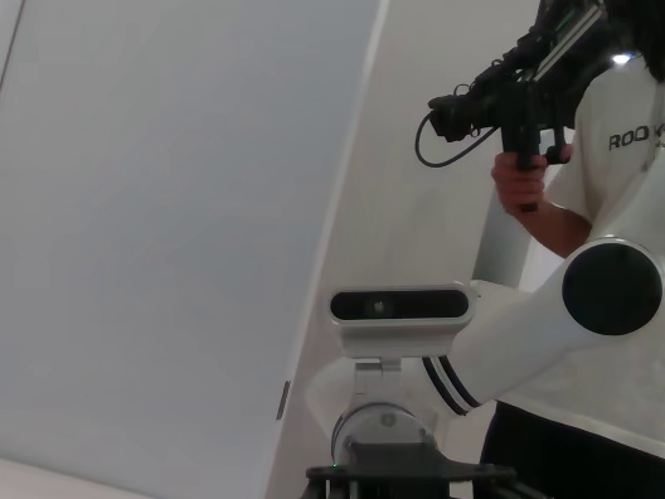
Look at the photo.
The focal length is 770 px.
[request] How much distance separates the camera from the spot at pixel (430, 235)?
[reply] 194.6 centimeters or so.
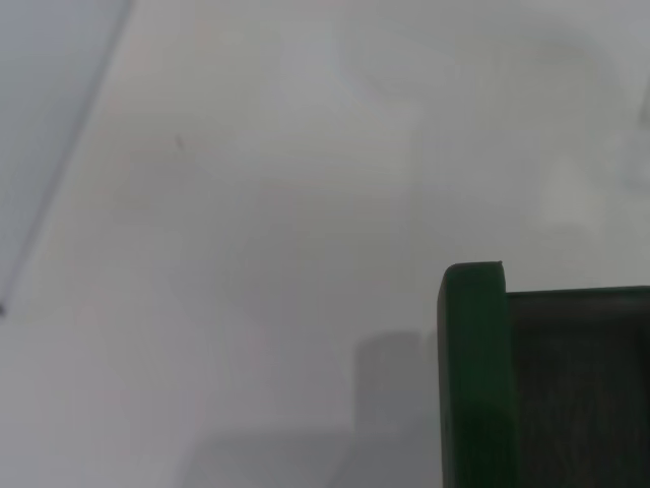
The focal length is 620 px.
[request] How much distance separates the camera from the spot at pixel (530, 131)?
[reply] 31.3 centimeters or so.
